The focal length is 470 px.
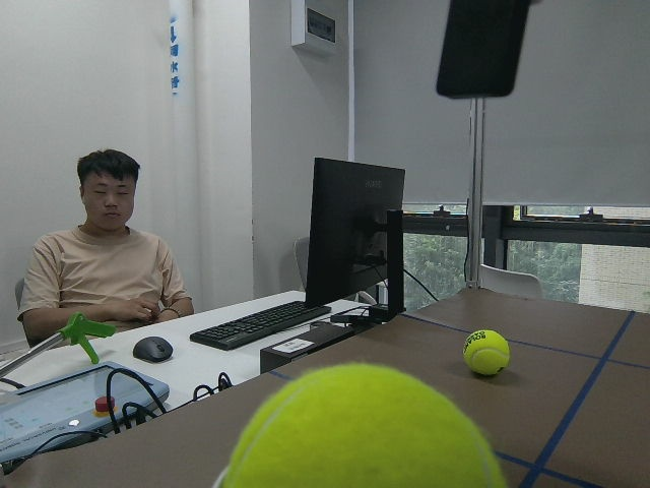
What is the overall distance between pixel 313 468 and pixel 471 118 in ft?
4.136

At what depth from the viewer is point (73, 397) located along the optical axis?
0.809 m

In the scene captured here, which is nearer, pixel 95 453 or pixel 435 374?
pixel 95 453

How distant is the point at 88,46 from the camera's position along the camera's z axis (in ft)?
6.947

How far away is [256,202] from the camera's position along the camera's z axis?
7.500ft

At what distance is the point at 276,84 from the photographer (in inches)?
92.31

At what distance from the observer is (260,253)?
2323mm

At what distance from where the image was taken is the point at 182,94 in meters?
2.325

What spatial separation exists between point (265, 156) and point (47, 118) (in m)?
0.952

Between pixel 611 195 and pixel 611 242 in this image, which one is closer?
pixel 611 195

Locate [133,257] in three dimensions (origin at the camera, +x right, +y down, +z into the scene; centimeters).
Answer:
(-66.3, 4.0, 163.4)

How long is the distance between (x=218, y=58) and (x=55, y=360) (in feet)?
5.619

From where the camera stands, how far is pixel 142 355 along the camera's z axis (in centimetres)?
105.4

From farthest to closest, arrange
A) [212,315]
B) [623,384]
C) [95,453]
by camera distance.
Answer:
[212,315], [623,384], [95,453]

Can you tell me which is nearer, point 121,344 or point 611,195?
point 121,344

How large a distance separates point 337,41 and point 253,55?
0.622 metres

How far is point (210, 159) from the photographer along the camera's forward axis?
2384 mm

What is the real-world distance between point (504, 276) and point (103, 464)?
1.790 m

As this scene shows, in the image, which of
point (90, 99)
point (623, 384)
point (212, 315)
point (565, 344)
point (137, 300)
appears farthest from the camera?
point (90, 99)

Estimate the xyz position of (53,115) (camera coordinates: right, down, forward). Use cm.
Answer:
(-117.2, -56.4, 202.8)

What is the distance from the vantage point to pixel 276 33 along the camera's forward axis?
91.53 inches

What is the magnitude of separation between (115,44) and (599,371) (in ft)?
7.657

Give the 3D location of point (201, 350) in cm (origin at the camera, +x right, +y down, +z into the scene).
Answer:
(-29.2, 24.6, 111.4)
